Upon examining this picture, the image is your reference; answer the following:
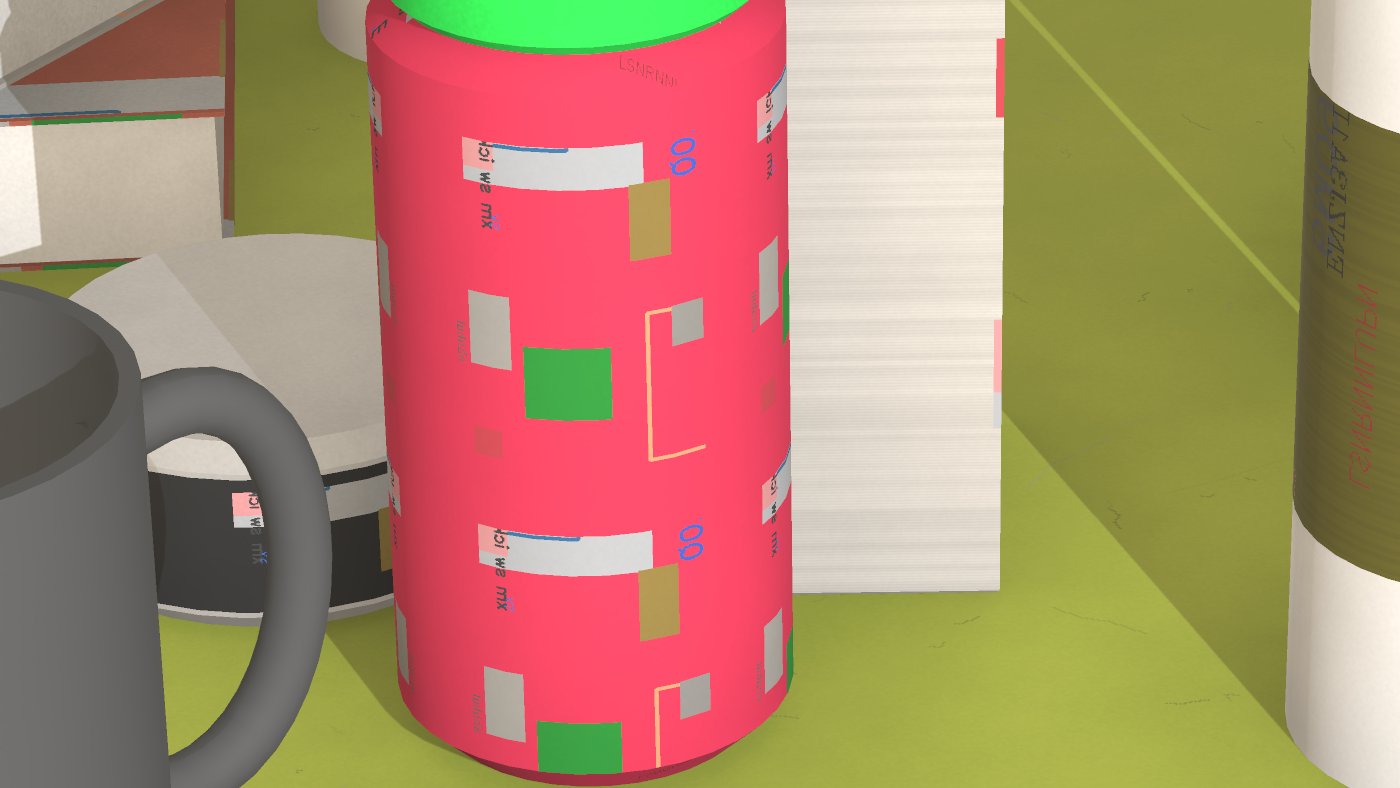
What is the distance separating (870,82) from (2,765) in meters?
0.20

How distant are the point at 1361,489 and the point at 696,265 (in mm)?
108

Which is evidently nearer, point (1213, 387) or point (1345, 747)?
point (1345, 747)

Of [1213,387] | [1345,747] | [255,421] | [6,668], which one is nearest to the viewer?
[6,668]

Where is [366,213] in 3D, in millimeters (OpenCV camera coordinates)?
(-64, -35, 1063)

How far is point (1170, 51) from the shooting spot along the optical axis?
1.12 metres

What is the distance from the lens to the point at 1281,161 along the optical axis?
1.08 metres

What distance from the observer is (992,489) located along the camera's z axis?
0.92 metres

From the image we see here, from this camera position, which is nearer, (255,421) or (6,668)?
(6,668)

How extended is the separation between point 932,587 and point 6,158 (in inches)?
8.35

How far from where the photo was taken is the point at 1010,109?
1099 mm

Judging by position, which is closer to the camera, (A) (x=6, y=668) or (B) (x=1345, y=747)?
(A) (x=6, y=668)

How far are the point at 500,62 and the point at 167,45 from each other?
250mm

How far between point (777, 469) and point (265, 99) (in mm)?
270

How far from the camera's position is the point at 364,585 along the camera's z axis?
36.24 inches

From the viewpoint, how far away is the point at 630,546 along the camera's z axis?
852mm

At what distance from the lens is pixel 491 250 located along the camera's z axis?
0.83m

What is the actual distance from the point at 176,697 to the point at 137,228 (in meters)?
0.16

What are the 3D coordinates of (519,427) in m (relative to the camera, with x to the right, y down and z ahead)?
(-0.027, 0.005, 0.843)

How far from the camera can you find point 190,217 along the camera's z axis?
1.04 m

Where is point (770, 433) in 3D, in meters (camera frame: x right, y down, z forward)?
(0.011, 0.006, 0.862)

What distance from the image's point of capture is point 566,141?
819 mm

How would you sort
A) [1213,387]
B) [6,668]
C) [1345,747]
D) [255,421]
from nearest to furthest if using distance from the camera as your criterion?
[6,668], [255,421], [1345,747], [1213,387]
